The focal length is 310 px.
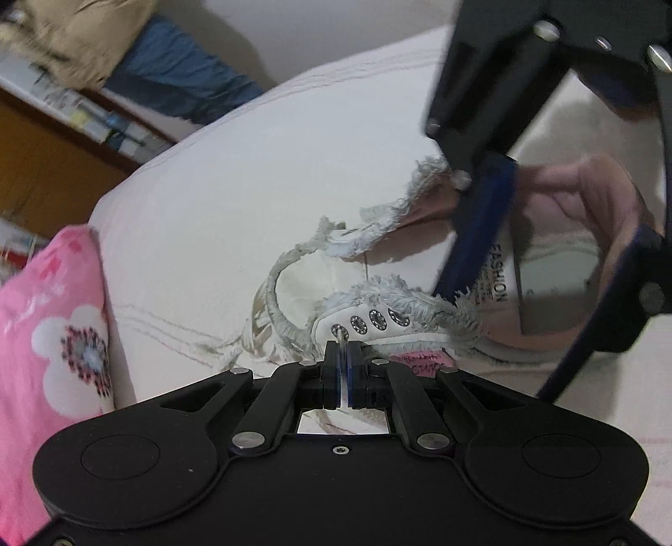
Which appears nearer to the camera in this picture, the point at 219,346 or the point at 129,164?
the point at 219,346

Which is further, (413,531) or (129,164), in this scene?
(129,164)

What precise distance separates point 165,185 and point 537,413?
0.650m

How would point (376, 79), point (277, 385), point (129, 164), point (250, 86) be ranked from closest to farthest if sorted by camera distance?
point (277, 385) → point (376, 79) → point (250, 86) → point (129, 164)

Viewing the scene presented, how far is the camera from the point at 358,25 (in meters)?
0.874

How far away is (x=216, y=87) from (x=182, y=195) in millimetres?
577

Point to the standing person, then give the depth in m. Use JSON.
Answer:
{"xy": [139, 72], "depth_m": 0.661}

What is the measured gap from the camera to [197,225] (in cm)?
41.8

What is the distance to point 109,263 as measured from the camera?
59.5 cm

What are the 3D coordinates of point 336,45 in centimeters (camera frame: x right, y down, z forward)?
(-2.8, -87.3, 97.8)

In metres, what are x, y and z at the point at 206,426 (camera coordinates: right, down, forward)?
(-0.032, 0.036, 0.061)

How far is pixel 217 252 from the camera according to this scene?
0.367m

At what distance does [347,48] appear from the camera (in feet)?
3.256

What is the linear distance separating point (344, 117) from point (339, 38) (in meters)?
0.947

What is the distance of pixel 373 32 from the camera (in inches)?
35.44

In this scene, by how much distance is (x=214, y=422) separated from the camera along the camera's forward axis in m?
0.065

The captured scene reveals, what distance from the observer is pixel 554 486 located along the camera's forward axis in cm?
3.8

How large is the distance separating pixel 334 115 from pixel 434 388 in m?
0.325
